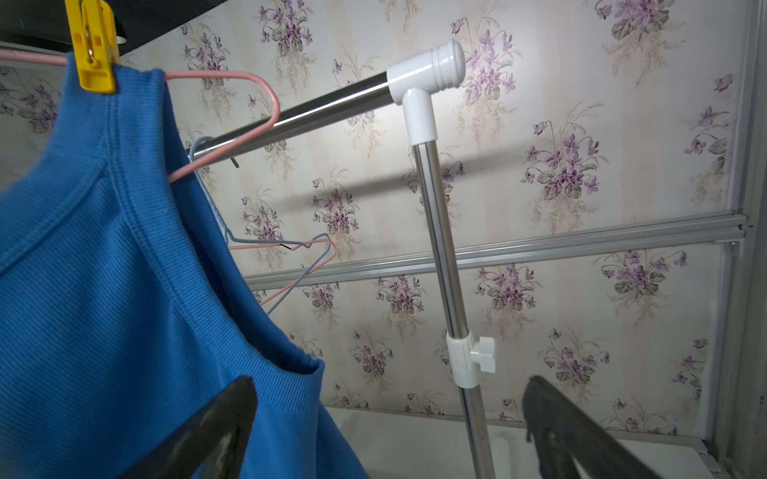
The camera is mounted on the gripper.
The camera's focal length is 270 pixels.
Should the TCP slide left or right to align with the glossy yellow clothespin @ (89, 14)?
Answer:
left
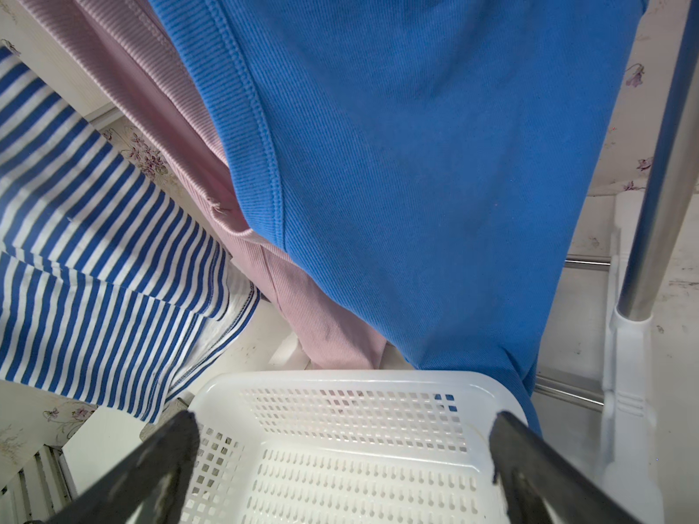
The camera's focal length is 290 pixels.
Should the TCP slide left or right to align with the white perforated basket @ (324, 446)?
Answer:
left
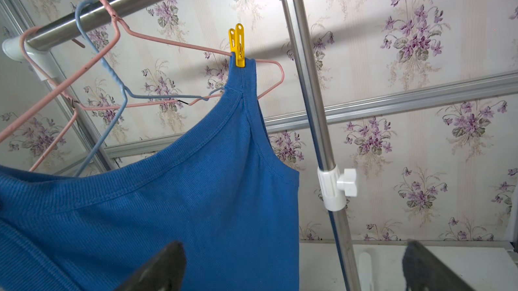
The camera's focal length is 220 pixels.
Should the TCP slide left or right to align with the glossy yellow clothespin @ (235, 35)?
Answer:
left
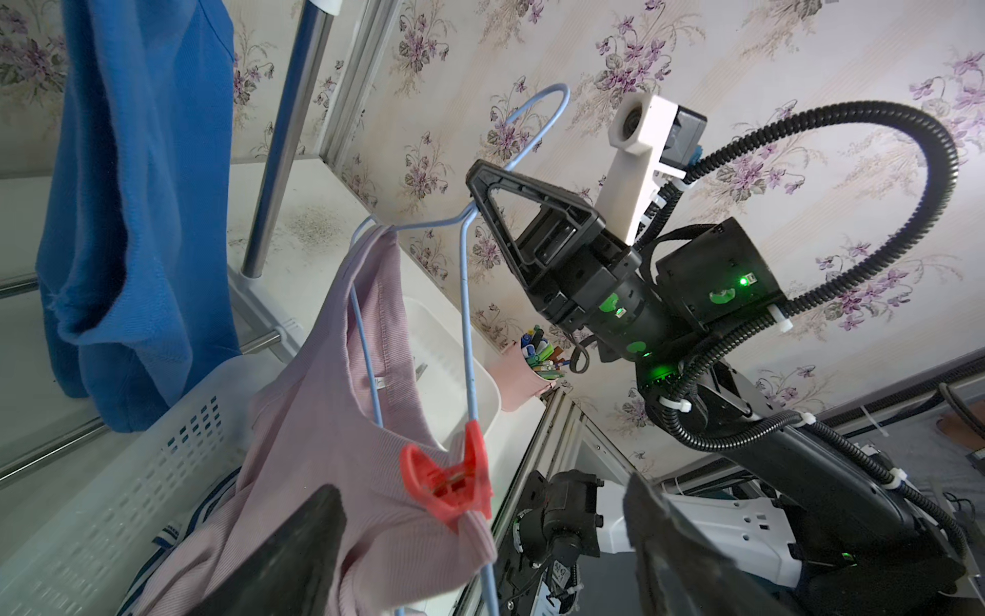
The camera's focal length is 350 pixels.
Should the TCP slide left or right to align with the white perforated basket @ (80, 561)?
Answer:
left
